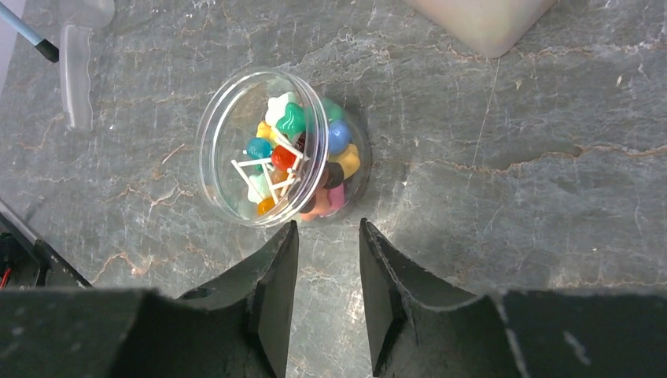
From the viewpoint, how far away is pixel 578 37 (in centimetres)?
15.9

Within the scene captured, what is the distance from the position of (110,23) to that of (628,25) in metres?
0.479

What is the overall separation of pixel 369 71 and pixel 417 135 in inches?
2.13

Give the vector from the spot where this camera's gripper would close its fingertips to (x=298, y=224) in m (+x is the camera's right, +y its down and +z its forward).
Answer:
(-0.021, 0.006, 0.077)

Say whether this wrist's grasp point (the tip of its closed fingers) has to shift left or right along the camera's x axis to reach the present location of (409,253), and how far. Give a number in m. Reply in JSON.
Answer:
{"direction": "right", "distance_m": 0.044}

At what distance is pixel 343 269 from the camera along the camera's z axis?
0.678ft

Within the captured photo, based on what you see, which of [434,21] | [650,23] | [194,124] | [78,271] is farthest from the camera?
[78,271]

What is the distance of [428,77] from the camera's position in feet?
0.636

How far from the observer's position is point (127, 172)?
34.0 centimetres

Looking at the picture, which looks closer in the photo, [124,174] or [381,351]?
[381,351]

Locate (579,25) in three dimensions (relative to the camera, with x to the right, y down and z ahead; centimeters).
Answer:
(11.7, -7.8, 16.0)

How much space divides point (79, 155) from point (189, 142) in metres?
0.199

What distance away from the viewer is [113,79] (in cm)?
37.6

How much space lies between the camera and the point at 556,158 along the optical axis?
158mm

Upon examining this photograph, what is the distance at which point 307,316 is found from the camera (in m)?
0.216

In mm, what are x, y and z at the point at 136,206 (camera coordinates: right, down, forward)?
(-188, 16, 325)

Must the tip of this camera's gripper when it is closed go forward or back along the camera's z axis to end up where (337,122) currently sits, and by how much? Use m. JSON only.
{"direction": "forward", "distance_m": 0.034}

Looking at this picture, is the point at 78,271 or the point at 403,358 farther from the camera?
the point at 78,271

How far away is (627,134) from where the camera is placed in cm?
14.6

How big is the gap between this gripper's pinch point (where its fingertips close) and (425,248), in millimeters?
64

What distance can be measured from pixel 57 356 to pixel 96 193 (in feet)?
1.342

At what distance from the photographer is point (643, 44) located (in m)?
0.147

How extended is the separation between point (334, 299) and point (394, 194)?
0.074 m

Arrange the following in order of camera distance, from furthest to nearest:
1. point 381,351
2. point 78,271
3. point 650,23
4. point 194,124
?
point 78,271 > point 194,124 > point 650,23 > point 381,351

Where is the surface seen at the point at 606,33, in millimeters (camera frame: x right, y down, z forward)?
(125, -72, 154)

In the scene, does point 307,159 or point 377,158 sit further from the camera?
point 377,158

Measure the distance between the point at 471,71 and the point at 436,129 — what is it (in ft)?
0.116
